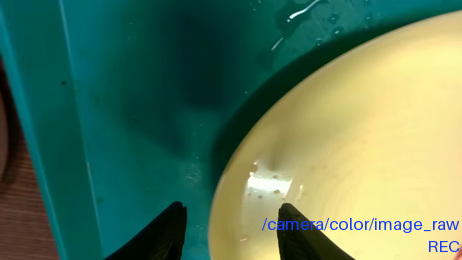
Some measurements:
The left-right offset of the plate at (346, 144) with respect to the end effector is 53 millimeters right.
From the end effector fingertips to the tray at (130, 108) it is 64 millimeters.
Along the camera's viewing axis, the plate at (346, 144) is 107 millimeters out.
